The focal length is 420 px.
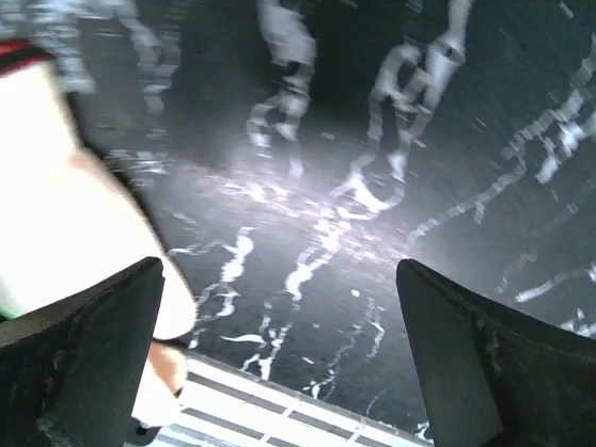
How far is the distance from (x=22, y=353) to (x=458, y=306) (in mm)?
89

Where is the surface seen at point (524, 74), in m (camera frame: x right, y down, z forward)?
(0.091, -0.060, 0.169)

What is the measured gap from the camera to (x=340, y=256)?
210mm

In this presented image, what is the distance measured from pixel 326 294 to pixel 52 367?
0.516 feet

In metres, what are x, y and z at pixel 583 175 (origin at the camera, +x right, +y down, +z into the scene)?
(0.128, -0.022, 0.190)

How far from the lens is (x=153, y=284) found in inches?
5.36

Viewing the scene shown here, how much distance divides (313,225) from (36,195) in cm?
12.5

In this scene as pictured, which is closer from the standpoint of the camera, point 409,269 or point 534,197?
point 409,269

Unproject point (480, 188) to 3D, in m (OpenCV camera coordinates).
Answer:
(0.083, -0.016, 0.193)

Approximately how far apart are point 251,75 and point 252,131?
24mm

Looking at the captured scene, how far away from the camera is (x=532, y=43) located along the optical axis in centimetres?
16.4

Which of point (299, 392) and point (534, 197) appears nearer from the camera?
point (534, 197)

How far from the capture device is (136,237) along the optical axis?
19.4 cm

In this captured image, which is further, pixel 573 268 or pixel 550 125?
pixel 573 268

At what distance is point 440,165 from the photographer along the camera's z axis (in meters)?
0.19

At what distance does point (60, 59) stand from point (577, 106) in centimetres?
21.4

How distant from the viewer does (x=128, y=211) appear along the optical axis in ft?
0.62

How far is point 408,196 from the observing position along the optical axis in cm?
19.5

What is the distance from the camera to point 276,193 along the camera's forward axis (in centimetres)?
19.4

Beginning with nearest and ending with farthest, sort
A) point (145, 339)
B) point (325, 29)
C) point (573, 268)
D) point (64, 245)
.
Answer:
point (145, 339)
point (325, 29)
point (64, 245)
point (573, 268)

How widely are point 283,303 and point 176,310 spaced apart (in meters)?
0.06

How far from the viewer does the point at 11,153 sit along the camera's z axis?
6.78 inches

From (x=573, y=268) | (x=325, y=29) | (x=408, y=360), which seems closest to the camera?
(x=325, y=29)
